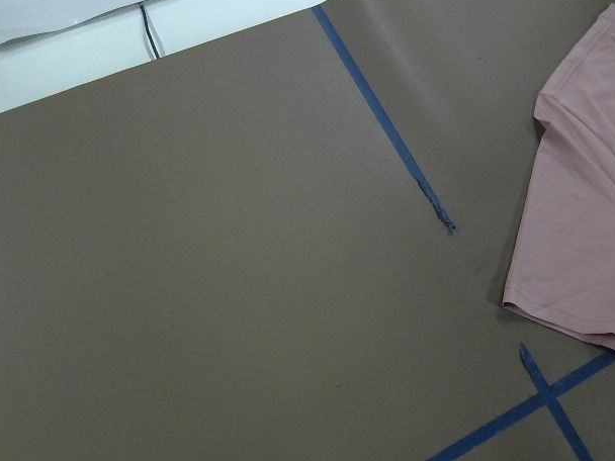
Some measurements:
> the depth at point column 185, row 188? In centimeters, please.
39.0 cm.
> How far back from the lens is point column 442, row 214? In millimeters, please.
404 mm.
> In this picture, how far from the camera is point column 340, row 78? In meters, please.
0.438 m.
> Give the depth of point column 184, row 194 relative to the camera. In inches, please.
15.3 in.
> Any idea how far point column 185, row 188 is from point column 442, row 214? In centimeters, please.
21.8 cm.
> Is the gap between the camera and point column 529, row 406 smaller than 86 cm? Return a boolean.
True
